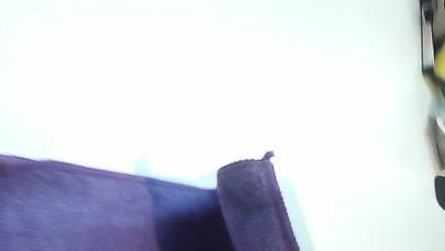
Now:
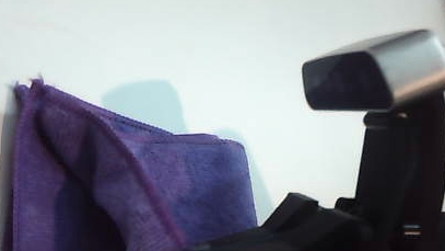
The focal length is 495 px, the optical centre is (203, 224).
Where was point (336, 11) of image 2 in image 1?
[310, 37]
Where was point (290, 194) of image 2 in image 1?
moved
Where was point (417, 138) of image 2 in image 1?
moved
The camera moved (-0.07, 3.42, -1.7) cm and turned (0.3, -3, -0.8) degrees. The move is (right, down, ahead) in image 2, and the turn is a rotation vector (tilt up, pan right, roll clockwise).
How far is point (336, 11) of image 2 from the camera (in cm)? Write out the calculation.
Match in image 1: (310, 37)
Lens distortion: small
Corrected for the turn = (310, 37) rotated by (-0.3, 3, 0.8) degrees = (340, 39)
Parallax in y = 39 - 11 = 28 px
Pixels from centre = 39 - 224 = -185 px
Depth = (focal length * move down - pixels from centre * move ahead) / parallax = (495 * 3.42 - (-185) * (-1.7)) / 28 = (1692.9 - 314.5) / 28 = 1378.4 / 28 = 49.2 cm
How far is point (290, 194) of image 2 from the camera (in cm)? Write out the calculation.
Match in image 1: it moved, so can't triangulate
Estimated depth: about 24.4 cm
